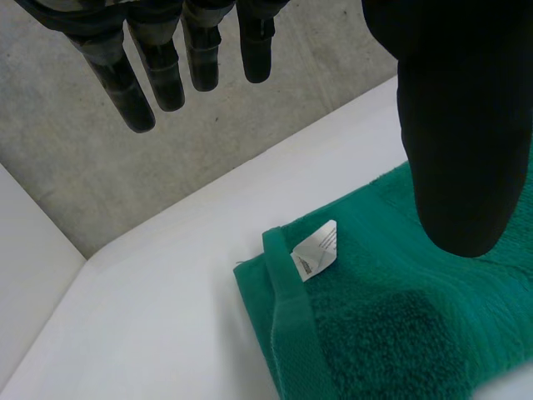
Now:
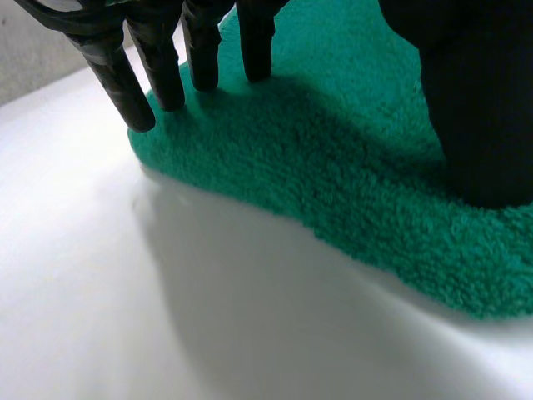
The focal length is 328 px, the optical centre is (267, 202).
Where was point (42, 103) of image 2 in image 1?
[248, 181]
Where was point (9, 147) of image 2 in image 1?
[240, 221]
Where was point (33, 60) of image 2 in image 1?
[232, 146]
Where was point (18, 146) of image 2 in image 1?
[250, 220]
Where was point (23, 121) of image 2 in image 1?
[238, 197]
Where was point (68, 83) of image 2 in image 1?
[263, 162]
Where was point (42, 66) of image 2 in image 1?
[238, 150]
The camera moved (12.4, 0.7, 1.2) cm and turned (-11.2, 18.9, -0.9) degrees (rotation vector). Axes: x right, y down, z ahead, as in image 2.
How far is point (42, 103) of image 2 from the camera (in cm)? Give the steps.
In image 1: (248, 181)
Lens distortion: small
Without the rotation = (248, 181) rotated by (11.2, -18.9, 0.9) degrees = (131, 109)
Disparity in x = 131 - 42 = 89 px
Pixels from centre = 131 - 267 = -136 px
Depth = (focal length × move right - pixels from centre × move ahead) / disparity = (328 × 12.4 - (-136) × 1.2) / 89 = (4067.2 - (-163.2)) / 89 = 4230.4 / 89 = 47.5 cm
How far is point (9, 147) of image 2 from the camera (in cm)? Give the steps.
In image 1: (240, 221)
Lens distortion: small
Without the rotation = (240, 221) rotated by (11.2, -18.9, 0.9) degrees = (123, 153)
Disparity in x = 123 - 9 = 114 px
Pixels from centre = 123 - 267 = -144 px
Depth = (focal length × move right - pixels from centre × move ahead) / disparity = (328 × 12.4 - (-144) × 1.2) / 114 = (4067.2 - (-172.8)) / 114 = 4240 / 114 = 37.2 cm
